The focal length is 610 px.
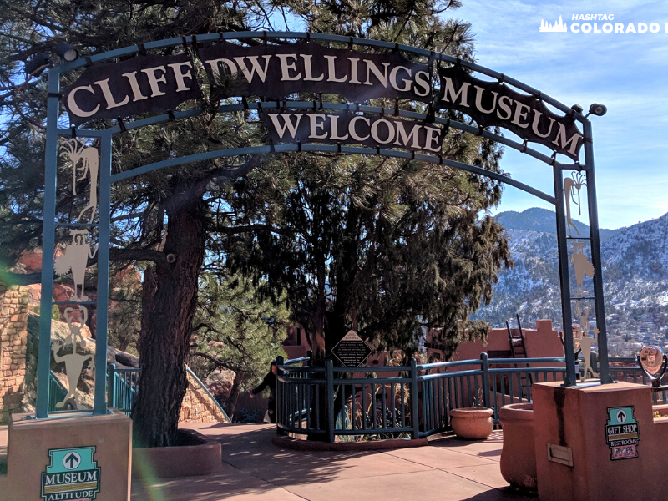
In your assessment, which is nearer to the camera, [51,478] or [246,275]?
[51,478]

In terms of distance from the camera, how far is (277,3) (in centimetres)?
936

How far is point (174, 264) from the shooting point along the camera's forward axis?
9108 millimetres

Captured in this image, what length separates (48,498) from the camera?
14.8 ft

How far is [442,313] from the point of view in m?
14.4

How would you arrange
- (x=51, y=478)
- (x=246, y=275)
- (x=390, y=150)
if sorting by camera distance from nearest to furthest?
(x=51, y=478) → (x=390, y=150) → (x=246, y=275)

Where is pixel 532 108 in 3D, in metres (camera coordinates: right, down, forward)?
(2.32, -1.67, 7.14)

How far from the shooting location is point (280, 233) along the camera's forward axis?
442 inches

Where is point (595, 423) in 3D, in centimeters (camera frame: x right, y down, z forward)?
(248, 164, 577)

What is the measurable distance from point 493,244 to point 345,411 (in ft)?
25.6

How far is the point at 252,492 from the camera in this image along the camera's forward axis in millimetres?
6789

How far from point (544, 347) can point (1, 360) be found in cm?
2565

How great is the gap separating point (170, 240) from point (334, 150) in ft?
12.2

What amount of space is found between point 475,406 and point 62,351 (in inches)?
460

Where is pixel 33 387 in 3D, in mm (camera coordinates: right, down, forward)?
(-7845, 3568, 16082)

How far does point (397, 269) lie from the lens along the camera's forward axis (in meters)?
13.3

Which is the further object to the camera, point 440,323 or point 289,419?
point 440,323

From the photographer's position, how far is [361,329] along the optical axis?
14.9 m

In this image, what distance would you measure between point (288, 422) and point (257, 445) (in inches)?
24.3

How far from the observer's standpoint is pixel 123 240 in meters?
12.6

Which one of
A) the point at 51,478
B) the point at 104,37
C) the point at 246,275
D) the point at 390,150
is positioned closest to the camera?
the point at 51,478

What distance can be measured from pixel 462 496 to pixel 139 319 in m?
18.2

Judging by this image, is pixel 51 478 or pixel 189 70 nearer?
pixel 51 478
